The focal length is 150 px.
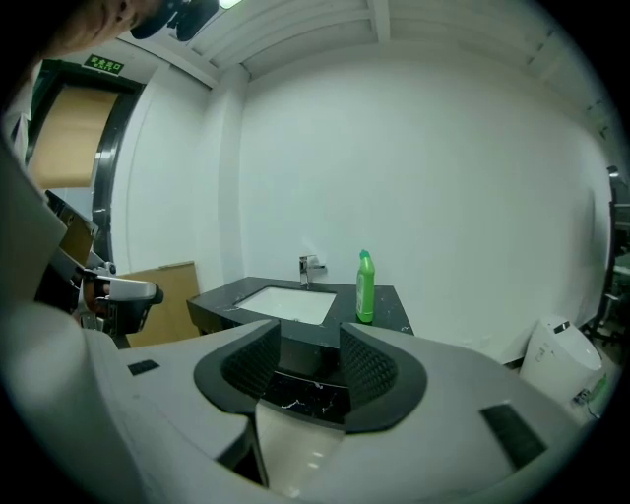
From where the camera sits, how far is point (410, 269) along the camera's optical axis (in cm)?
71.5

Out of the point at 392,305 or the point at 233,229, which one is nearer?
the point at 392,305

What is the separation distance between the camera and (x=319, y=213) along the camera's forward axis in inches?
33.81

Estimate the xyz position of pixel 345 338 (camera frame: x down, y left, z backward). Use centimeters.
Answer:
(6.5, -2.3, -9.9)

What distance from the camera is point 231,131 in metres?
0.897

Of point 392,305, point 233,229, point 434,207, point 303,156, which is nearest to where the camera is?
point 392,305

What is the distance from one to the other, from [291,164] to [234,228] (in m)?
0.608

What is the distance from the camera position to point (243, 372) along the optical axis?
64 mm

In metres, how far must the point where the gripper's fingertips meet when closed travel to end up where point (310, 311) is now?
0.513

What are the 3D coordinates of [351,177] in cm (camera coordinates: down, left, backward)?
(-40.6, -21.6, -77.0)

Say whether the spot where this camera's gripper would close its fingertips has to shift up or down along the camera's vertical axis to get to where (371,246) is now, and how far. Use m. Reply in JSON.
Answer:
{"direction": "up", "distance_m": 0.072}

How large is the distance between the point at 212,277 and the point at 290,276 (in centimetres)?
58.9

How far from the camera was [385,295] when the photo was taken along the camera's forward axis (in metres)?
0.638

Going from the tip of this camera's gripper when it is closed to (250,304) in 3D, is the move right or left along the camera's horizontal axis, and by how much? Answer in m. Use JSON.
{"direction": "left", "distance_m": 0.285}

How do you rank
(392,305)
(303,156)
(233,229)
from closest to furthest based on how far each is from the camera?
(392,305)
(303,156)
(233,229)

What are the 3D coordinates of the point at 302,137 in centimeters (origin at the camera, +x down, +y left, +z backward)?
(-73.5, 6.9, -83.2)

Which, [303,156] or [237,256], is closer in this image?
[303,156]

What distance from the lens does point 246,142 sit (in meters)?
0.980

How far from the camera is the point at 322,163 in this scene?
815mm

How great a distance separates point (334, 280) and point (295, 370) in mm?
548

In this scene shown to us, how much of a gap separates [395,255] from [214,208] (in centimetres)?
116.6

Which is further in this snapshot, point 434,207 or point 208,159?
point 208,159

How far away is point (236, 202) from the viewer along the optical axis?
1026 mm

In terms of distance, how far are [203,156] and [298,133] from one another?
2.508 ft

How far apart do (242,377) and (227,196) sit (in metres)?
1.149

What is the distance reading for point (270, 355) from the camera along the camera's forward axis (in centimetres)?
9.2

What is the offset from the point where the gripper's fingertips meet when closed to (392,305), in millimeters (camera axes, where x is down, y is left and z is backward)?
(172, -326, -433)
